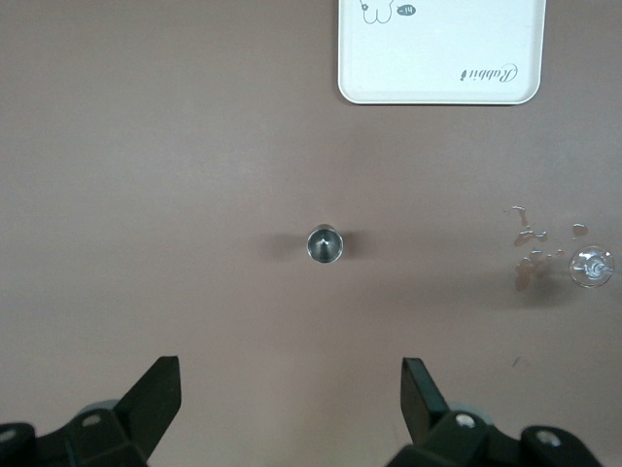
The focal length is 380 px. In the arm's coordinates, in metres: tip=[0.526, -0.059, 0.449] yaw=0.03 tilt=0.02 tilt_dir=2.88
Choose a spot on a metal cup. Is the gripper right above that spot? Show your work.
Metal cup: pixel (325, 243)
Spot straight below the gripper: (314, 253)
Gap right in the image ≈ 0.017 m
Gap up in the image ≈ 0.023 m
Image right, in the arm's axes = (cos(yaw), sin(yaw)) = (cos(0.03), sin(0.03)) = (1.000, 0.030)
Image up, in the arm's axes = (-sin(yaw), cos(yaw)) = (-0.030, 1.000)
Move = gap right × image right + gap up × image up = 0.017 × (1.000, 0.030) + 0.023 × (-0.030, 1.000) = (0.016, 0.024) m
New position = tip + move = (0.526, -0.059) + (0.016, 0.024) = (0.542, -0.035) m
Length of the move = √(0.016² + 0.024²) = 0.029 m
Lined up (within 0.02 m)? 0.029 ≥ 0.02, so no
